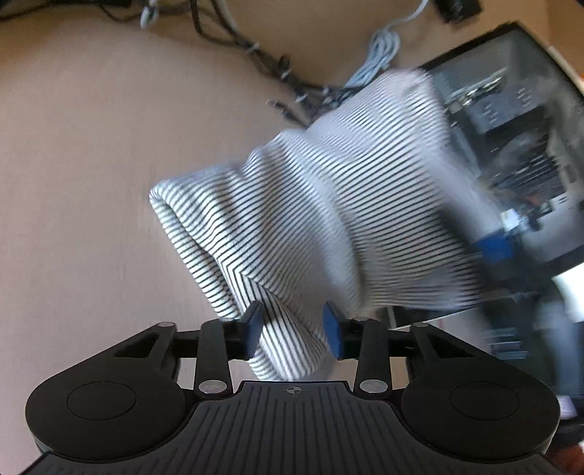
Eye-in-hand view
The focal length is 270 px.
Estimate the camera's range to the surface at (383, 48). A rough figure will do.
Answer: 32 centimetres.
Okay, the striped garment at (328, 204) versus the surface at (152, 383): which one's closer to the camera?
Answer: The surface at (152, 383).
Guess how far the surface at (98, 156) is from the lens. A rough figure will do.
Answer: 14 centimetres.
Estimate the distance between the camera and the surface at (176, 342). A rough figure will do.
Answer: 8 centimetres.
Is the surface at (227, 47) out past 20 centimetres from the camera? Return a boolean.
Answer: True
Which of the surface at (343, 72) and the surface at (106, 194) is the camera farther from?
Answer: The surface at (343, 72).
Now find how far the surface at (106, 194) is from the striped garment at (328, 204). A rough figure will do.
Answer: 14 centimetres.
